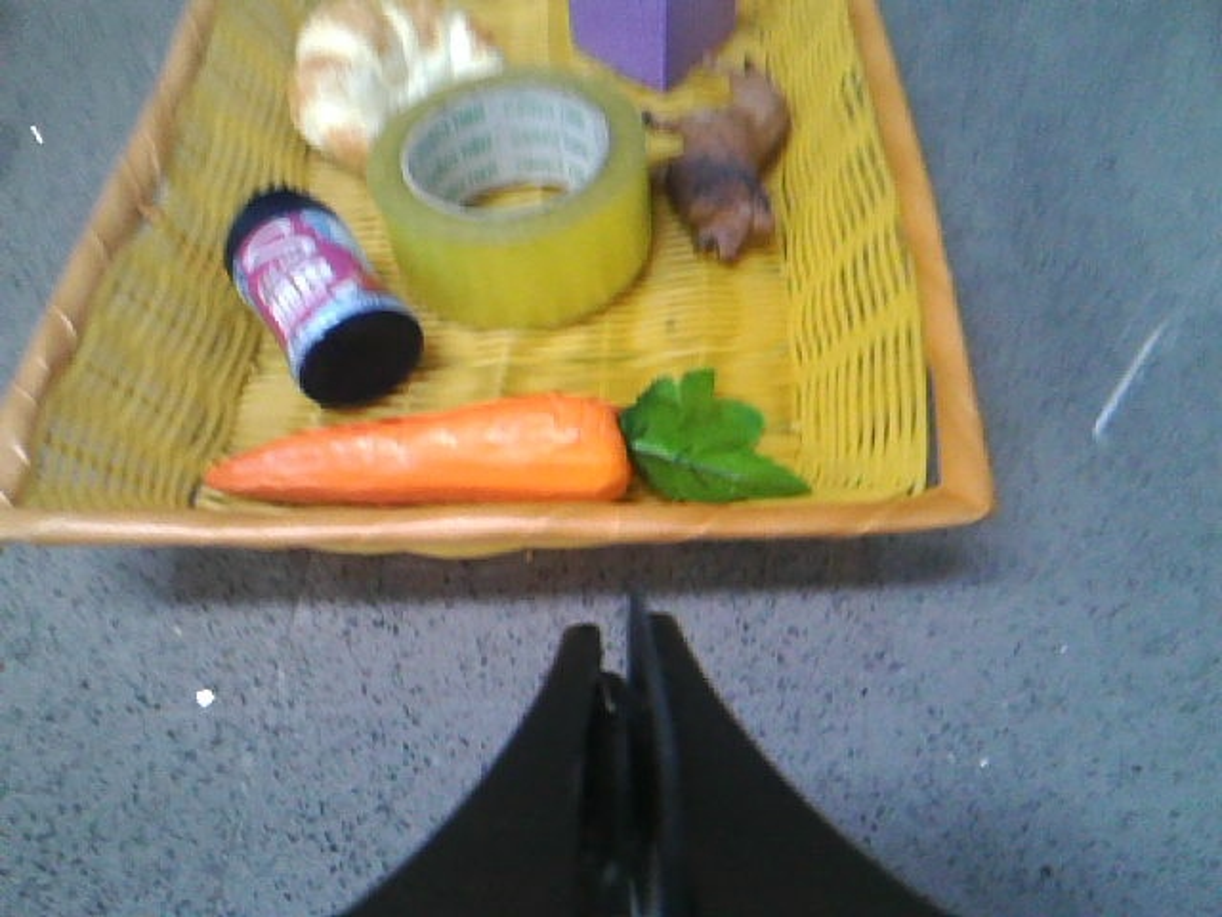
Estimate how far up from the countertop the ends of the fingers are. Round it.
17 cm
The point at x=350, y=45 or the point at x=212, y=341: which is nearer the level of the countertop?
the point at x=212, y=341
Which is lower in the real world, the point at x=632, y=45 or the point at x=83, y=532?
the point at x=632, y=45
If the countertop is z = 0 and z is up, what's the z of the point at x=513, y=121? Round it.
4 cm
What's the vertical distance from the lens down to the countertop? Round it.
29 cm
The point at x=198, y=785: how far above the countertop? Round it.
0 cm
